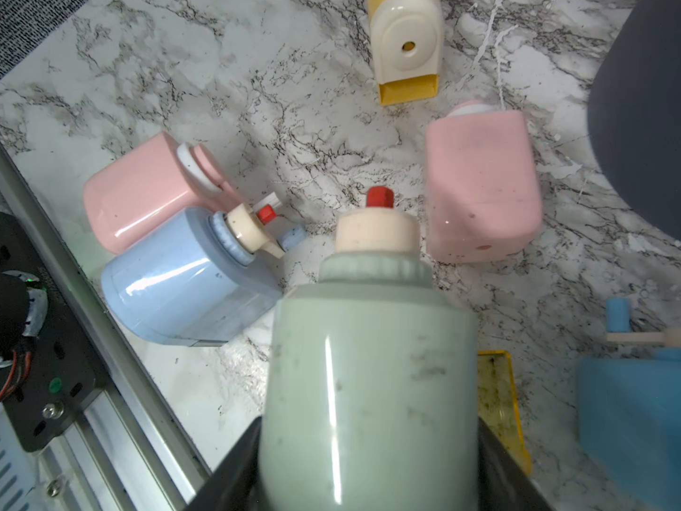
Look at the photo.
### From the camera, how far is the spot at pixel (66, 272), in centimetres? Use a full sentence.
The distance between the camera and the spot at pixel (66, 272) comes out to 29.7 centimetres.

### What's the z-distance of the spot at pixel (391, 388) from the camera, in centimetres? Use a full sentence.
From the viewpoint of this photo, the spot at pixel (391, 388) is 6.5 centimetres away.

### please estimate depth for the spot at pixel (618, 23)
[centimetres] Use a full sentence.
The distance between the lens and the spot at pixel (618, 23) is 24.1 centimetres.

